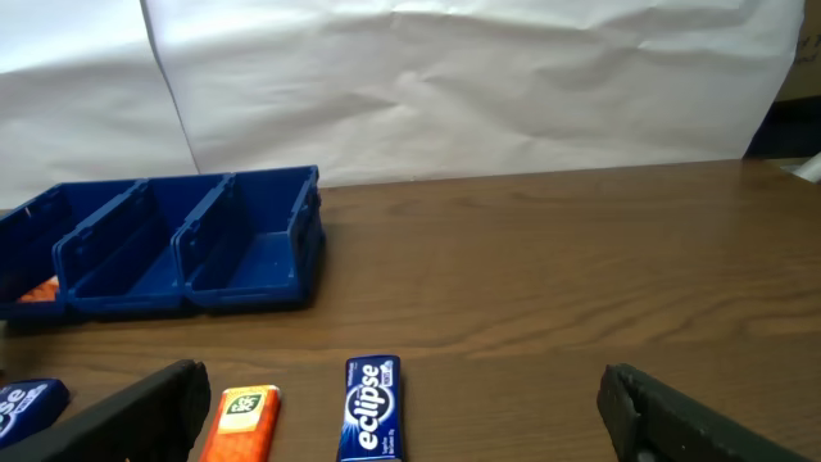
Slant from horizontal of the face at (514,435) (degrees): 0
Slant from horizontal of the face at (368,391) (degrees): 1
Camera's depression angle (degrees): 30
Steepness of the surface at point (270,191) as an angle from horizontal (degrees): 88
